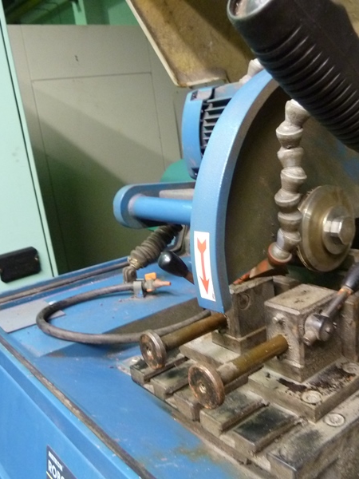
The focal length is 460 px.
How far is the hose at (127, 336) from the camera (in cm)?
74.6
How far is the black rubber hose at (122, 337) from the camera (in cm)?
74.6
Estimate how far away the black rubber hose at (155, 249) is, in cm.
88.4
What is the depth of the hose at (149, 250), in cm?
88.4
